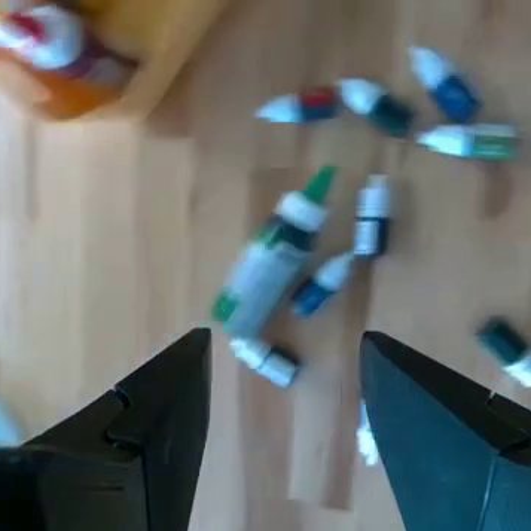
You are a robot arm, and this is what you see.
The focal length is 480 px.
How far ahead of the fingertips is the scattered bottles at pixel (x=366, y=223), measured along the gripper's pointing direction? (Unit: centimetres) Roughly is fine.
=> 18 centimetres
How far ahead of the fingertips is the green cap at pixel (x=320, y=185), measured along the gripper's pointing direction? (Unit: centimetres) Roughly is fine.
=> 20 centimetres
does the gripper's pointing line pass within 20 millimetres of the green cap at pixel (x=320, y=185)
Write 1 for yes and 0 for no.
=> 0
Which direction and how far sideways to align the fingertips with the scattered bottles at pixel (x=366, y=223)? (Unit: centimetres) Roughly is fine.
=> 6 centimetres right
